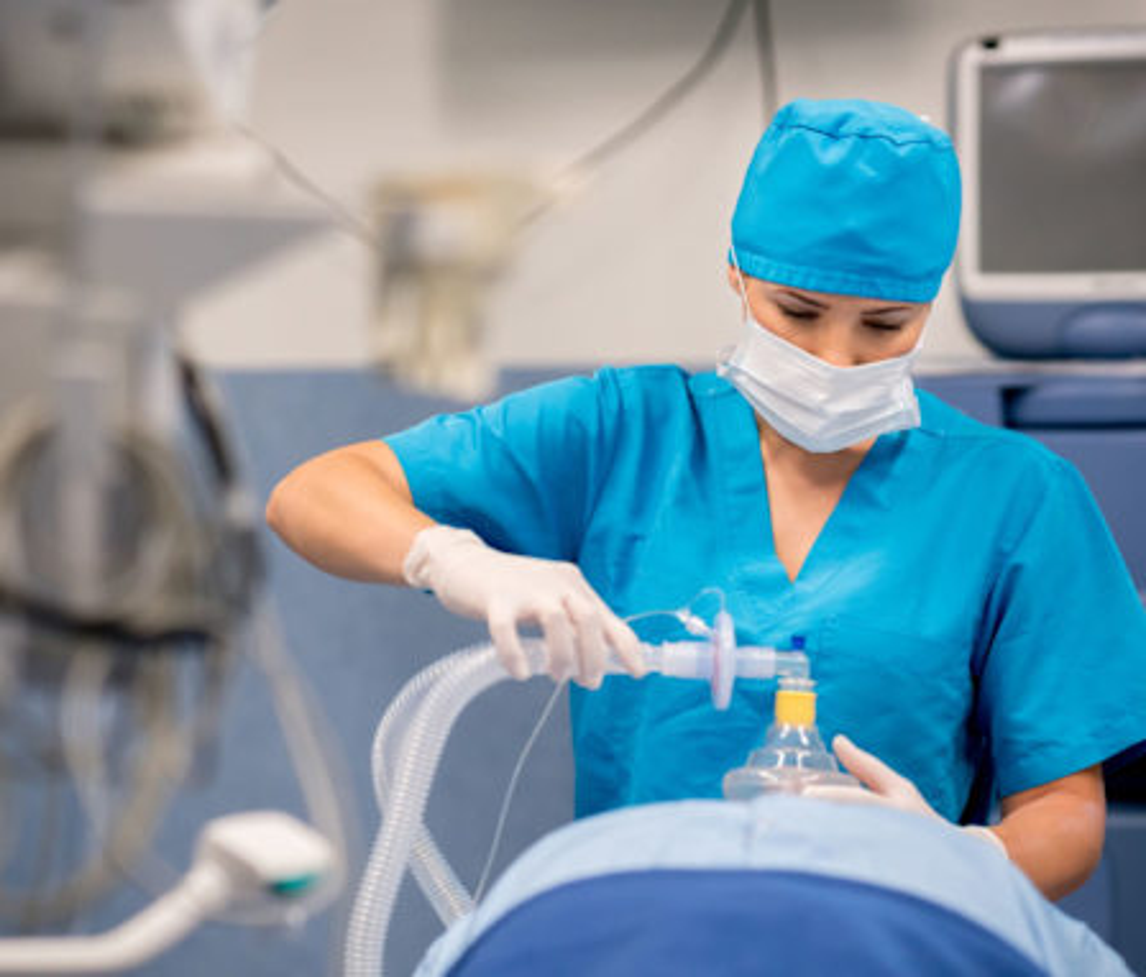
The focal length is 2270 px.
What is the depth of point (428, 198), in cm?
148.9
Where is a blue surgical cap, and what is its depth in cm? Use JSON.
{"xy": [850, 203], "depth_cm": 204.9}
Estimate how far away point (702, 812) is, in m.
1.591
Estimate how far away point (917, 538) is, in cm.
208.8
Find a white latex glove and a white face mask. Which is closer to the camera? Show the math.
White latex glove: pixel (523, 604), depth ~ 181.3 cm
White face mask: pixel (819, 390), depth ~ 206.3 cm
Depths: 181.3 < 206.3
Closer: white latex glove
